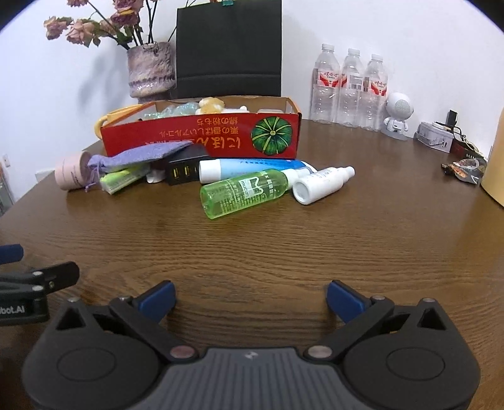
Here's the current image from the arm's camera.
From the camera's view, to reach the small white bottle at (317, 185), which way must the blue-white tube travel horizontally?

Right.

width of the small white bottle less than 64 millimeters? (Y/N)

Y.

Camera directions only: what left/right, up/down and forward/back move takes the small white bottle at (317, 185) to the red cardboard box at (251, 134)? Give it in mm.

68 millimeters to the left, 90 millimeters up and 86 millimeters forward.

